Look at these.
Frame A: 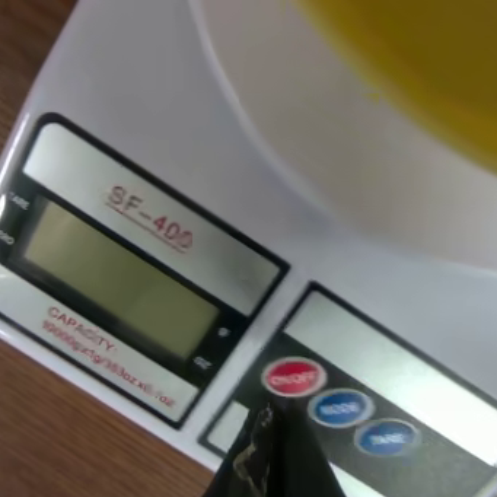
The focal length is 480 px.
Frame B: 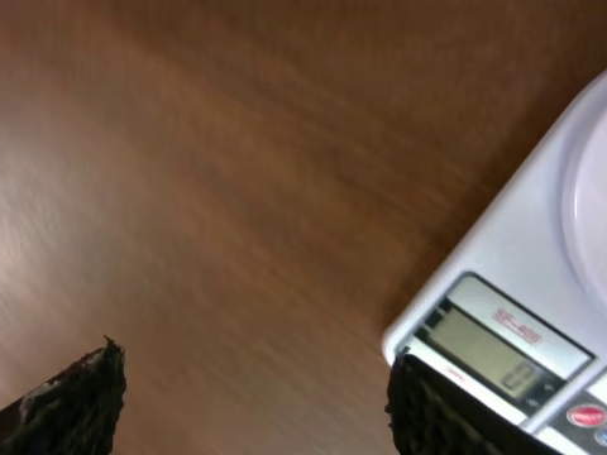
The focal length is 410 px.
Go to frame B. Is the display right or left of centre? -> right
